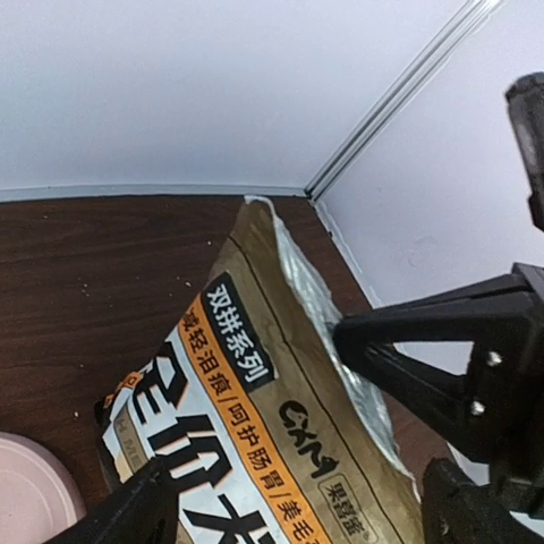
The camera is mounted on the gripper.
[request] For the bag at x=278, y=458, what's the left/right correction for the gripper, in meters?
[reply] Maybe 0.010 meters to the left.
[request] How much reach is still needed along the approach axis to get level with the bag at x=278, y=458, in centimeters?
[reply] I'd say 5.1 centimeters.
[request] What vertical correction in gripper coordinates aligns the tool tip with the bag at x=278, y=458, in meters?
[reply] Move 0.052 meters down.
